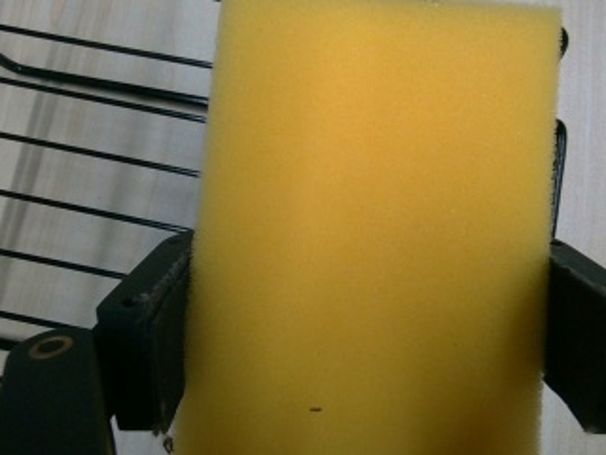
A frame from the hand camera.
What is the depth value of the spot at (116, 139)?
a. 0.162 m
b. 0.390 m
c. 0.251 m
d. 0.104 m
Answer: a
Looking at this photo, what's the depth of the spot at (40, 139)?
a. 0.090 m
b. 0.158 m
Answer: b
Depth to the spot at (430, 353), please.
a. 0.073 m
b. 0.024 m
c. 0.014 m
d. 0.042 m
Answer: a
i need the depth for the spot at (472, 258)
a. 0.045 m
b. 0.073 m
c. 0.119 m
Answer: b
